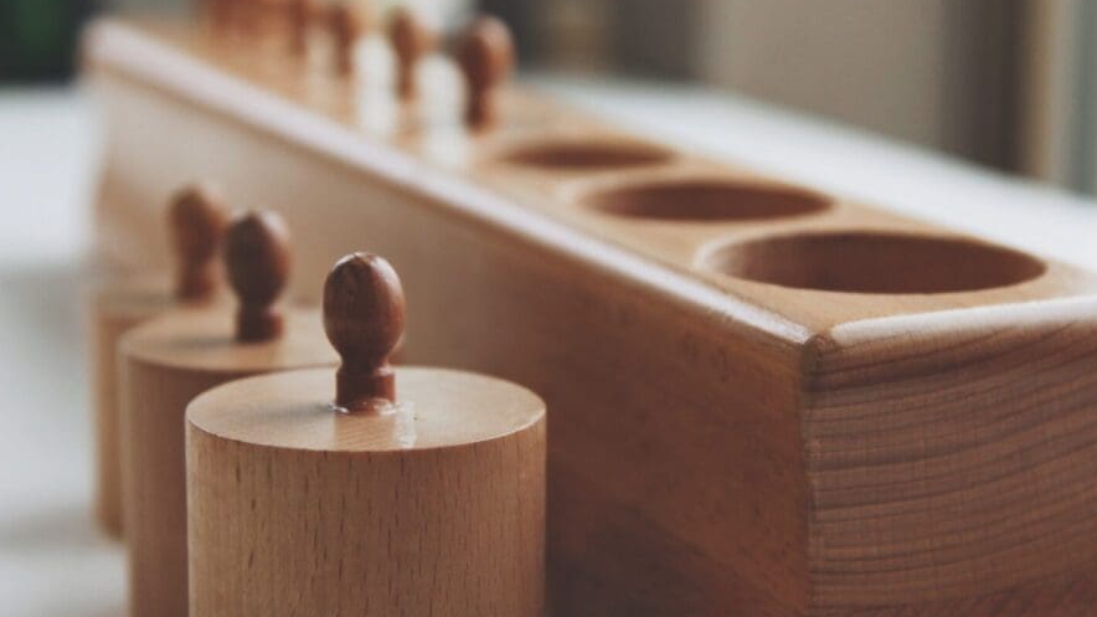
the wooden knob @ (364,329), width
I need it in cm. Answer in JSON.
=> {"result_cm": 1.2}
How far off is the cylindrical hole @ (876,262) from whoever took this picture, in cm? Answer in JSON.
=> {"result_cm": 60.8}
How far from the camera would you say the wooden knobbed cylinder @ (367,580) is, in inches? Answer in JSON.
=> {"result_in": 20.3}
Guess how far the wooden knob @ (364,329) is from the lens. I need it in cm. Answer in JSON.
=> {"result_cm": 53.6}
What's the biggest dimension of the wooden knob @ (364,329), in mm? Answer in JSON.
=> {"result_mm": 26}
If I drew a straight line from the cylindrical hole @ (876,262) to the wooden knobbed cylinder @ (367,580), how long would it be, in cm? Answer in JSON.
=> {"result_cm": 13.8}
